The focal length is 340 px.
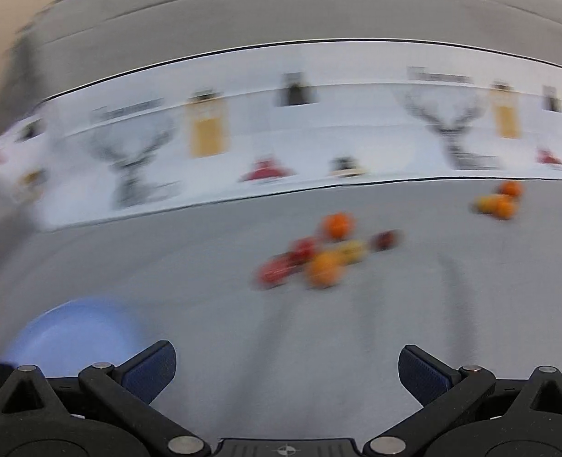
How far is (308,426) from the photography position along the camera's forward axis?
0.24m

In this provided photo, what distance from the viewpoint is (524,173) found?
59.1 cm

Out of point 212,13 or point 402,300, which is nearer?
point 402,300

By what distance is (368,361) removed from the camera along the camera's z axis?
297 mm

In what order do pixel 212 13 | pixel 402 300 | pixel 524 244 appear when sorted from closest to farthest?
pixel 402 300, pixel 524 244, pixel 212 13

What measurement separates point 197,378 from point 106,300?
183mm

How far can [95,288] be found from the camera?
0.41 meters

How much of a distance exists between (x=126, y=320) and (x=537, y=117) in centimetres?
87.2

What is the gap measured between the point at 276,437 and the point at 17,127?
79.1 centimetres

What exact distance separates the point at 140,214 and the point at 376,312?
42.1 cm

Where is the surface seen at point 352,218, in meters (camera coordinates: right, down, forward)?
(0.105, -0.016, 0.498)

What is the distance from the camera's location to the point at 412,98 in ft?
1.94

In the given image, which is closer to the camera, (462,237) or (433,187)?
(462,237)

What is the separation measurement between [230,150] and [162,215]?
6.60 inches

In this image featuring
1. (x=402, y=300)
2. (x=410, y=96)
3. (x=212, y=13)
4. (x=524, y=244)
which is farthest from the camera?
(x=410, y=96)

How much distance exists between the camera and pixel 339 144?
23.84 inches

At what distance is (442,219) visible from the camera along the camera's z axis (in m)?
0.48

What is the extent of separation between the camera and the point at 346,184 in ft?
1.94

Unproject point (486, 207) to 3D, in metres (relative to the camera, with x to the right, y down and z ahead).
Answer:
(0.342, -0.044, 0.501)

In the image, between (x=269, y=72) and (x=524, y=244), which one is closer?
(x=524, y=244)

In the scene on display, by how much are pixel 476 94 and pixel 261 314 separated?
609mm

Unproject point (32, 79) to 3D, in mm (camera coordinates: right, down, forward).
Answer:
(-547, -349, 557)

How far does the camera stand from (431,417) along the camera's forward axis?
6.1 cm
